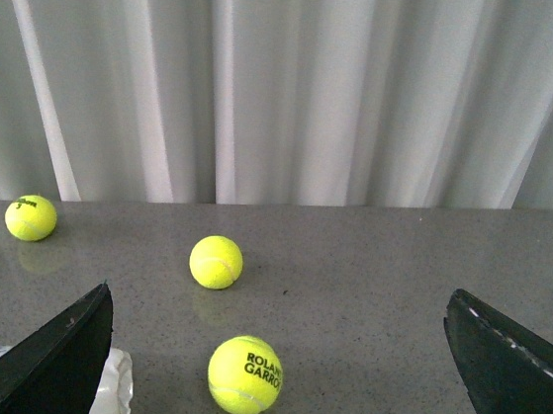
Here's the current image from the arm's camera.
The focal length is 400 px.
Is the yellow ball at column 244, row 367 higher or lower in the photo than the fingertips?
lower
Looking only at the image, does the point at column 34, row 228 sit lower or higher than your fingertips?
higher
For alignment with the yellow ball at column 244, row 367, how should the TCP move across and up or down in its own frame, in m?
left: 0.004 metres and down: 0.213 metres
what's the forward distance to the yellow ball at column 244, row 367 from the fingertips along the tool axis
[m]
around 0.145 metres
